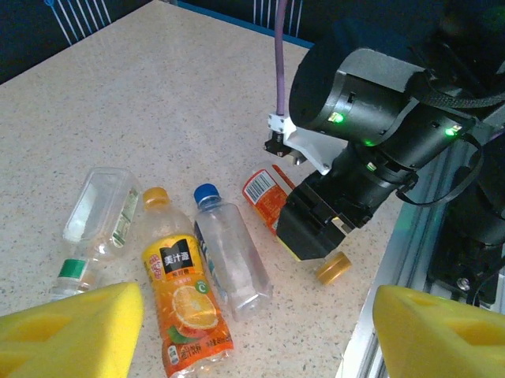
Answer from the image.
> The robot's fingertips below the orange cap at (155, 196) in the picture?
yes
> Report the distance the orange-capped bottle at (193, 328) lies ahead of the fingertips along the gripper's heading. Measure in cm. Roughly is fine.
about 11 cm
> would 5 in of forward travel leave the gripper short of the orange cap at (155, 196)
yes
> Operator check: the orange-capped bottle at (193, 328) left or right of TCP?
left
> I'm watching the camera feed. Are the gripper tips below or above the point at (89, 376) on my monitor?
above
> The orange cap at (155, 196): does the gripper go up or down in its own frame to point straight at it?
down
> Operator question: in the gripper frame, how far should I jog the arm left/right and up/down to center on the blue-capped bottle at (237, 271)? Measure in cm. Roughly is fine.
left 2 cm / down 14 cm
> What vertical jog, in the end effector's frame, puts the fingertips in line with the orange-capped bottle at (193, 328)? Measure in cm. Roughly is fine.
down 16 cm
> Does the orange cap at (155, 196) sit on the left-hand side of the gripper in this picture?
yes
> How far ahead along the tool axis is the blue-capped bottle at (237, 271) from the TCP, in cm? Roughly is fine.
about 17 cm
